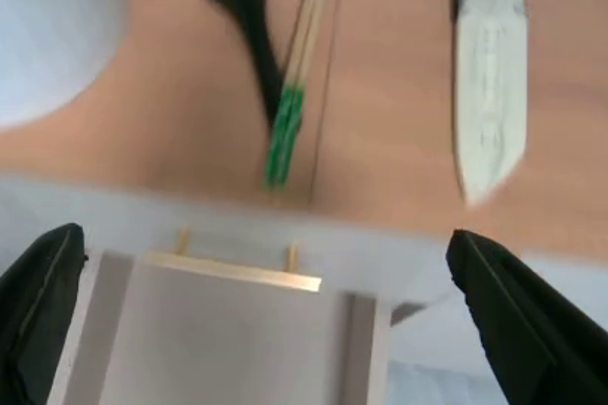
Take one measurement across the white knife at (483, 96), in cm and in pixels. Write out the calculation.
Actual size ≈ 5.1 cm
Edges: (453, 96), (527, 96)
Size in pixels = 527 − 453 = 74 px
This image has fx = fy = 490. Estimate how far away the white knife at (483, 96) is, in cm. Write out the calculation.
Depth = focal length × actual size ÷ size in pixels = 490 × 5.1 ÷ 74 = 33.8 cm
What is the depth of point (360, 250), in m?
0.32
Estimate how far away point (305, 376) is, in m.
0.65
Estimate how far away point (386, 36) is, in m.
0.35
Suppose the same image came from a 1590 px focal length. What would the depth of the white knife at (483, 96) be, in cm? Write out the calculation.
Depth = focal length × actual size ÷ size in pixels = 1590 × 5.1 ÷ 74 = 109.6 cm
